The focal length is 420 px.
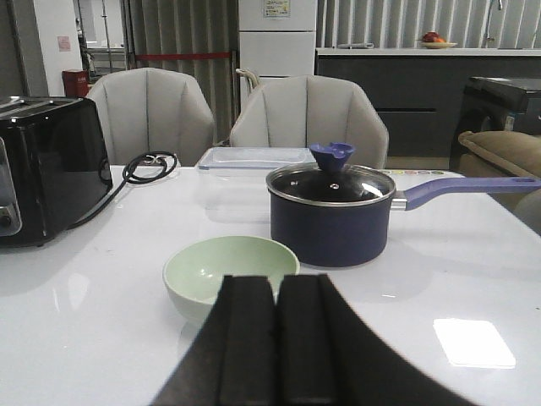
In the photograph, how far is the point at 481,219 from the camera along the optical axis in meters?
0.686

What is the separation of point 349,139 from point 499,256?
80.6 cm

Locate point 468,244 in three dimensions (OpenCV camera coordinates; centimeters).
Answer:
(28.7, 7.4, 59.9)

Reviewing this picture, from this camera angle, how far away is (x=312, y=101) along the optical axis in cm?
137.7

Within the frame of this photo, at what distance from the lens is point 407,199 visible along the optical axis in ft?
1.829

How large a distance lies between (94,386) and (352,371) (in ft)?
1.133

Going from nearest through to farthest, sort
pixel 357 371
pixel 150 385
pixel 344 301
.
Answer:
pixel 357 371
pixel 344 301
pixel 150 385

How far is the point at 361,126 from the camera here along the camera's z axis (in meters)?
1.298

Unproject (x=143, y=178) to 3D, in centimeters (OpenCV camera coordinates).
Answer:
(-25.3, -3.1, 84.8)

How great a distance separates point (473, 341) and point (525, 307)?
0.097m

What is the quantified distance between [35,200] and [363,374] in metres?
0.572

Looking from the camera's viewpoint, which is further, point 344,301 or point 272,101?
point 272,101

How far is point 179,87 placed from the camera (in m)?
1.561

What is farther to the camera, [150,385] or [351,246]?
[351,246]

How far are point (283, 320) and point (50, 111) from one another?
599 mm

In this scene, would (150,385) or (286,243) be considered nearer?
(150,385)

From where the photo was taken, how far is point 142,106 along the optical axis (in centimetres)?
158.8

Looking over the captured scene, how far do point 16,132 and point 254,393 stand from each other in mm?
552

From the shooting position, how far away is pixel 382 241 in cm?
55.2

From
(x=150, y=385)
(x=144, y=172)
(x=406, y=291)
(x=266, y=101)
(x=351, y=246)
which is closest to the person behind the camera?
(x=150, y=385)

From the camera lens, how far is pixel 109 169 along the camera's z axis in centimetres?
76.7

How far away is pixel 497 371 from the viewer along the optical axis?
14.46 inches

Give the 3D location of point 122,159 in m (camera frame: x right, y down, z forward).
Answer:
(-0.547, -0.127, 1.571)
